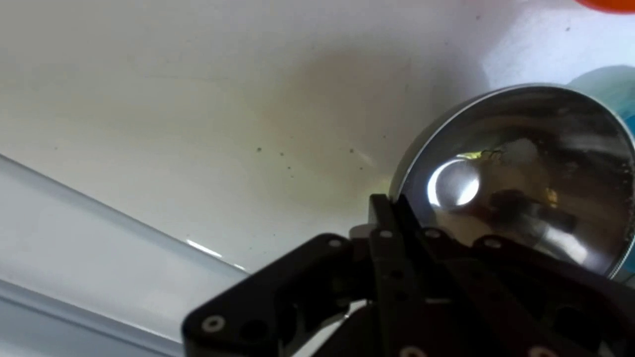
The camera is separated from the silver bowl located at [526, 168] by 0.19 m.
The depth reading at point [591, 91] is 0.23 m.
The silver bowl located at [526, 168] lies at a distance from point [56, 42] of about 0.25 m.
